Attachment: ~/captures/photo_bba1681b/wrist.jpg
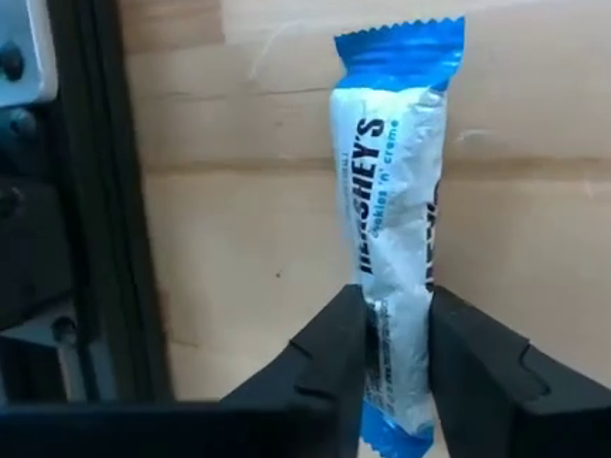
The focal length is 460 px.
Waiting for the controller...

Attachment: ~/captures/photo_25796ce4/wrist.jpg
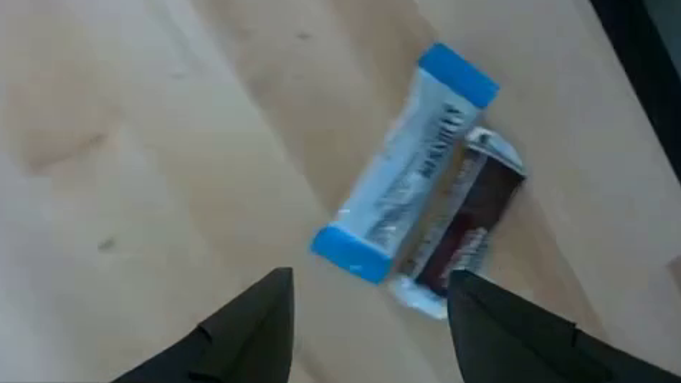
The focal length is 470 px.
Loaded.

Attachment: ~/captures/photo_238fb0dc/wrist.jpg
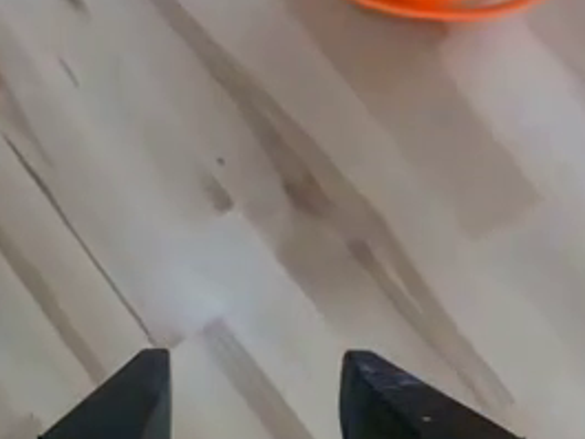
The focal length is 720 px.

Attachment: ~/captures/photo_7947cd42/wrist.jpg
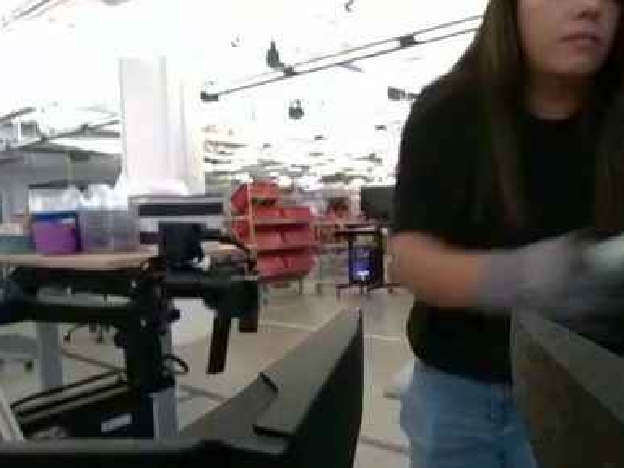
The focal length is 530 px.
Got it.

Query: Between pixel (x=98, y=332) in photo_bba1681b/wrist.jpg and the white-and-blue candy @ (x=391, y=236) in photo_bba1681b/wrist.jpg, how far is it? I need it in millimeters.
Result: 94
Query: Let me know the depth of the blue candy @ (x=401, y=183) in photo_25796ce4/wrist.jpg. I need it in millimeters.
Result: 186
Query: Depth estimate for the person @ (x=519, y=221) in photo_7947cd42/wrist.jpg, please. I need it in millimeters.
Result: 697
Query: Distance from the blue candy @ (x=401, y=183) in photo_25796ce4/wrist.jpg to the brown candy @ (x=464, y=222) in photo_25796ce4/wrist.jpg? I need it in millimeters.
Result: 31
